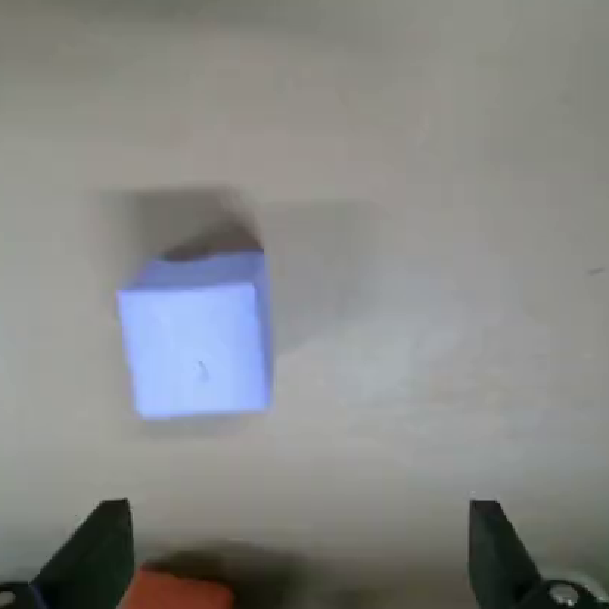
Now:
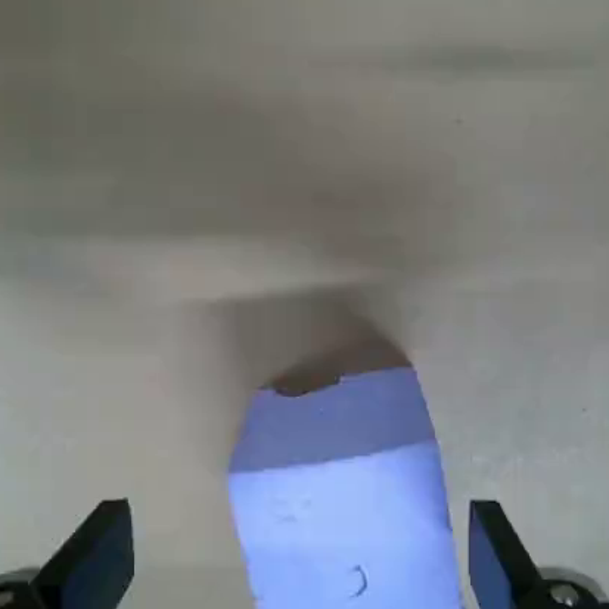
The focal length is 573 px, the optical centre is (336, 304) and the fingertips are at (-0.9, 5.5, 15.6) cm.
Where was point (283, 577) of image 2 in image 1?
[154, 358]
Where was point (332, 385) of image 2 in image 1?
[204, 259]
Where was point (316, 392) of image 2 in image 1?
[192, 262]
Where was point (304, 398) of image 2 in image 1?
[183, 265]
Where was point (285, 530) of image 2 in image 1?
[156, 328]
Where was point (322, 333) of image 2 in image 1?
[200, 222]
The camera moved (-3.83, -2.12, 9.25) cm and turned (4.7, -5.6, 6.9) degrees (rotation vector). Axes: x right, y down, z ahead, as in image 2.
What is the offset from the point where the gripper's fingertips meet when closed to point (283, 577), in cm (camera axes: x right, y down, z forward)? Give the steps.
Match in image 1: (154, 358)
Lens distortion: small
Without the rotation = (154, 358) rotated by (-4.7, 5.6, -6.9) degrees = (222, 422)
Parallax in y = 422 - 577 = -155 px
Pixels from centre = 422 - 304 = 118 px
Depth = (focal length * move down - pixels from centre * move ahead) / parallax = (573 * (-2.12) - 118 * 9.25) / (-155) = (-1214.76 - 1091.5) / (-155) = -2306.26 / (-155) = 14.9 cm
Right of the camera = (x - centre x) * depth / focal length = (283 - 336) * 14.9 / 573 = -1.4 cm
Down from the camera = (y - centre y) * depth / focal length = (577 - 304) * 14.9 / 573 = 7.1 cm
From the fingertips = (right, down, depth) - fingertips = (-1.4, 7.1, 14.9) - (-0.9, 5.5, 15.6) = (-0.5, 1.6, -0.7) cm
Between the fingers? maybe
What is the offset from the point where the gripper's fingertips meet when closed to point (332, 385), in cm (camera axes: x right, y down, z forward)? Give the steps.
Match in image 1: (204, 259)
Lens distortion: small
Without the rotation = (204, 259) rotated by (-4.7, 5.6, -6.9) degrees = (260, 319)
Parallax in x = 260 - 332 = -72 px
Pixels from centre = 260 - 336 = -76 px
Depth = (focal length * move right - pixels from centre * move ahead) / parallax = (573 * (-3.83) - (-76) * 9.25) / (-72) = (-2194.59 - (-703)) / (-72) = -1491.59 / (-72) = 20.7 cm
Right of the camera = (x - centre x) * depth / focal length = (332 - 336) * 20.7 / 573 = -0.1 cm
Down from the camera = (y - centre y) * depth / focal length = (385 - 304) * 20.7 / 573 = 2.9 cm
From the fingertips = (right, down, depth) - fingertips = (-0.1, 2.9, 20.7) - (-0.9, 5.5, 15.6) = (0.8, -2.6, 5.1) cm
Between the fingers? no
